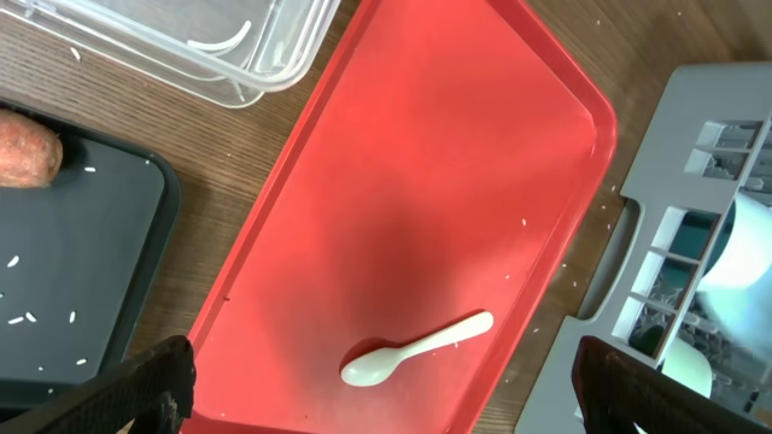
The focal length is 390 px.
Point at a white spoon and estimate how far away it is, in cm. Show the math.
Location: (416, 351)
Endpoints: (343, 380), (492, 317)
Apparent size = √((492 − 343)² + (380 − 317)²) = 162 px
Actual size ≈ 15.6 cm
Depth = focal length × actual size ÷ apparent size = 390 × 15.6 ÷ 162 = 37.6 cm
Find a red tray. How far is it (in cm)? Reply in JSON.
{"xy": [422, 158], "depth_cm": 31.5}
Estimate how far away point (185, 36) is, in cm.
22.2
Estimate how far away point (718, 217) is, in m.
0.365
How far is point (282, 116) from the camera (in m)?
0.262
